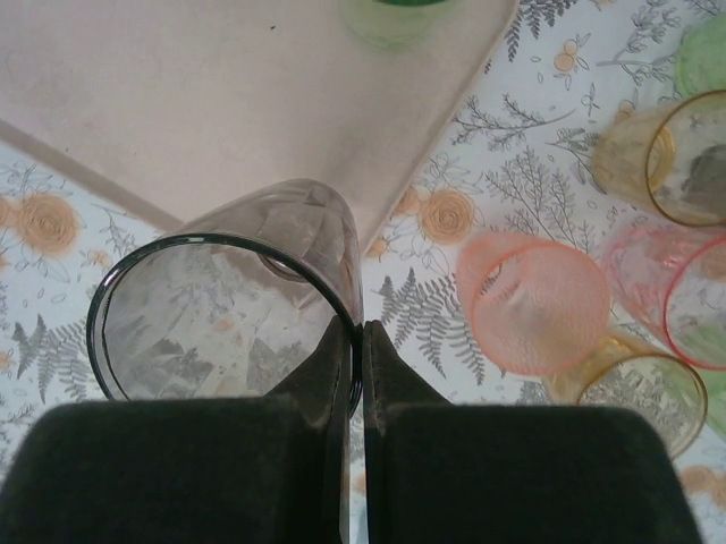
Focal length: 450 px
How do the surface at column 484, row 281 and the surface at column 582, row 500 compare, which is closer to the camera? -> The surface at column 582, row 500
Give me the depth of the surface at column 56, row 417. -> Approx. 3.4 cm
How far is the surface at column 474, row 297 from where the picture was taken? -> Approx. 23.8 cm
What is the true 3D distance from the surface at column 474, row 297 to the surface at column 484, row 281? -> Approx. 1.0 cm
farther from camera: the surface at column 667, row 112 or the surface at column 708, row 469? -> The surface at column 708, row 469
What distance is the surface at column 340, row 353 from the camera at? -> Approx. 10.9 cm
